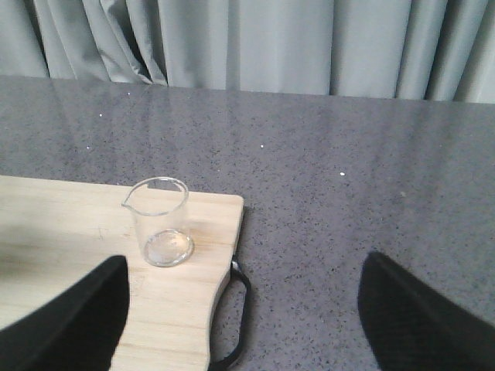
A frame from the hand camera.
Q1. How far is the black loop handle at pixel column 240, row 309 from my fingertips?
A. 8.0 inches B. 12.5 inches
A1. A.

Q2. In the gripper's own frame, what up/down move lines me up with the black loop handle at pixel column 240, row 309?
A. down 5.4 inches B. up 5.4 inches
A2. A.

